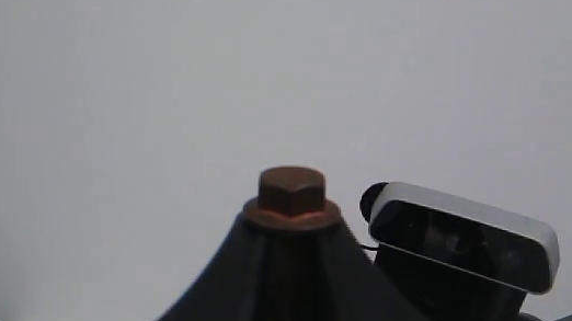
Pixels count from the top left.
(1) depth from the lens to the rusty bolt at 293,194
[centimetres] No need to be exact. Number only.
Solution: 11
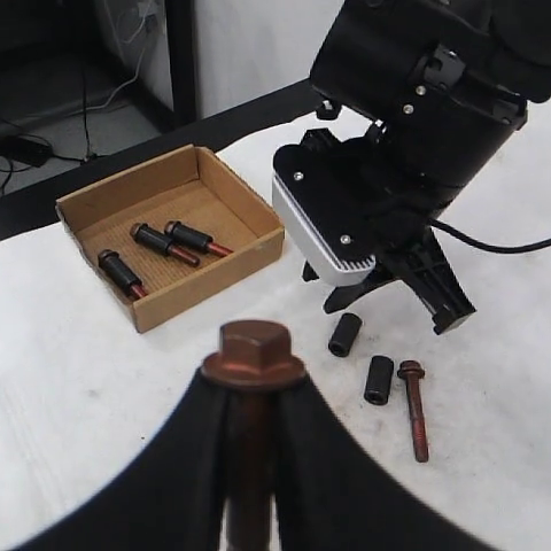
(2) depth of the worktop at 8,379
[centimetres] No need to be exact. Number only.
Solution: 44
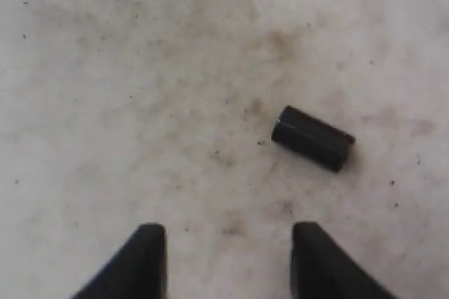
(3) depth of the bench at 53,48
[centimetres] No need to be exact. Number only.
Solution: 24
